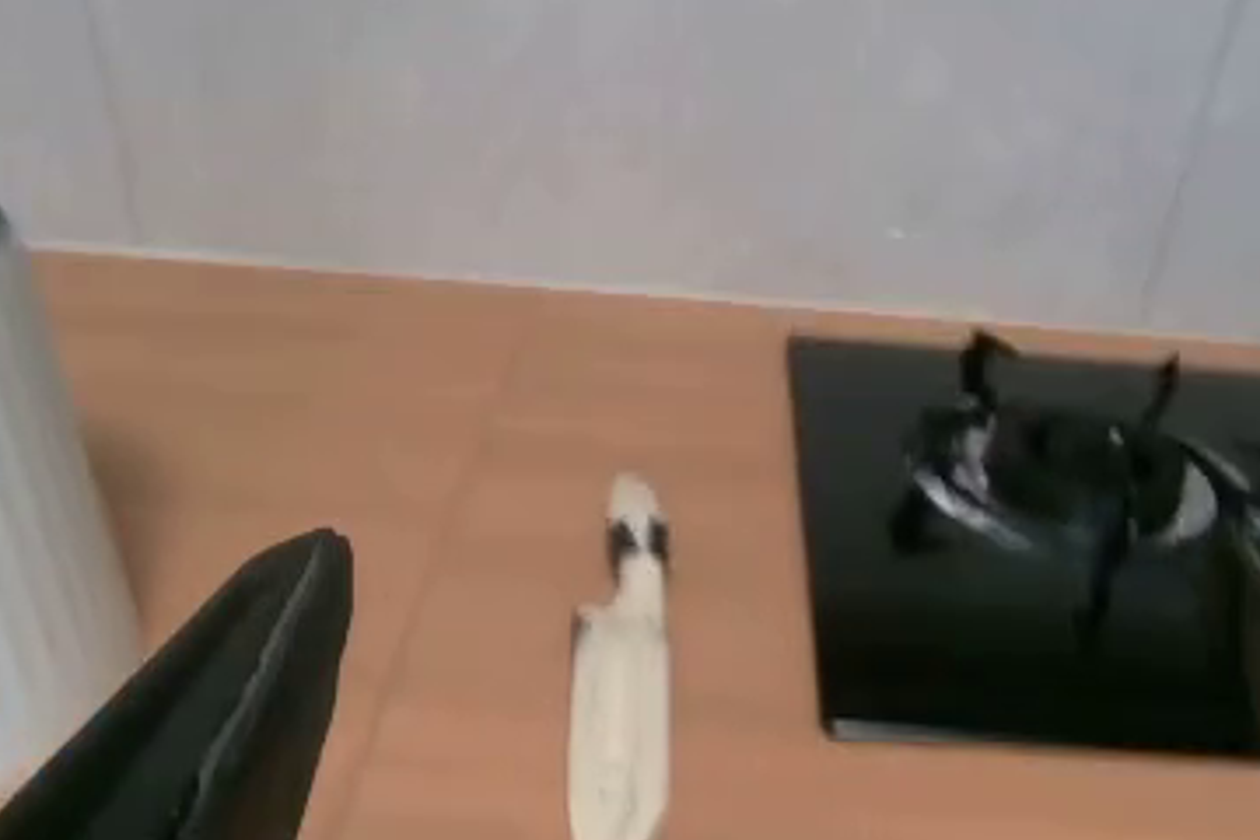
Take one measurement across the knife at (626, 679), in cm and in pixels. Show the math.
Real size ≈ 4.4 cm
Endpoints: (572, 679), (670, 679)
Size in the image = 670 - 572 = 98 px
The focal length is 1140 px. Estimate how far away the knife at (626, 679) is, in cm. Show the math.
Distance = focal length * real size / size in the image = 1140 * 4.4 / 98 = 51.2 cm
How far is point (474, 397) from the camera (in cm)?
73.7
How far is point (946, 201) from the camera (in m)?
0.87
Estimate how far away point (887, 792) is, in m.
0.49
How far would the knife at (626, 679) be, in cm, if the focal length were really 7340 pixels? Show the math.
Distance = focal length * real size / size in the image = 7340 * 4.4 / 98 = 329.6 cm
